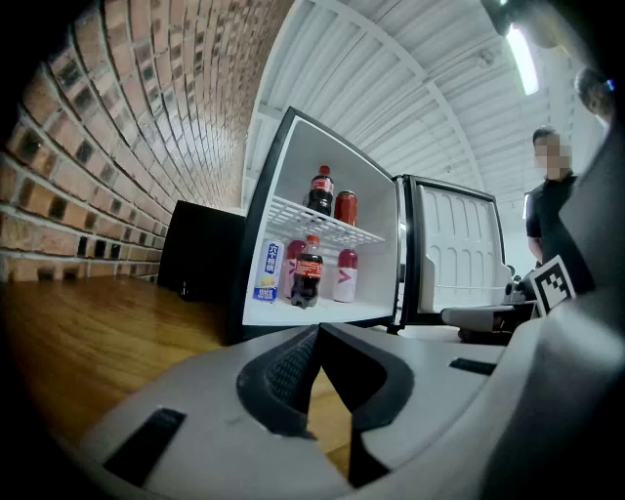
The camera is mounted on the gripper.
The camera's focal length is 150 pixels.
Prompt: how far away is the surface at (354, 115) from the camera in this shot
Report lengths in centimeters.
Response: Looks like 142.7 cm.

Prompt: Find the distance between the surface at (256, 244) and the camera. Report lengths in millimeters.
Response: Around 205 mm.

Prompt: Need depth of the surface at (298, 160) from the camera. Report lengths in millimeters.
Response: 389 mm, roughly.

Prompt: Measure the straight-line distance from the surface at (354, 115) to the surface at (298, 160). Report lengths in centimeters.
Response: Close to 182.8 cm.

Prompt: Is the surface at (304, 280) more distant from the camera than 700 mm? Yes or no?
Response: No.

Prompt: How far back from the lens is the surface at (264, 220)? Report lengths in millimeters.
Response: Looks like 215 mm.

